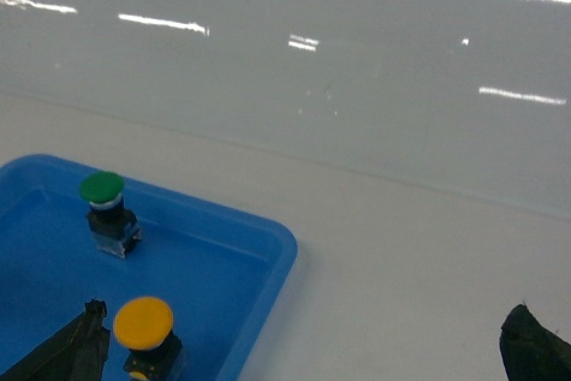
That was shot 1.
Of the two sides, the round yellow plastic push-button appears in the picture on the left.
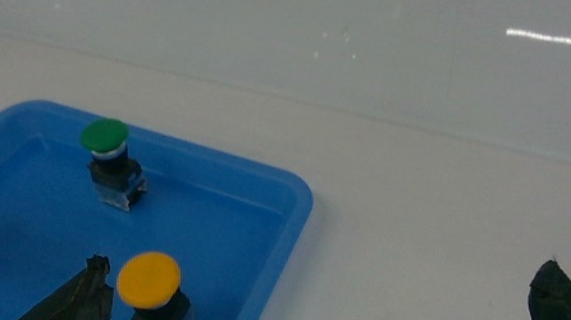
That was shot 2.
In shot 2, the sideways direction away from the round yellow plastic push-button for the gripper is right.
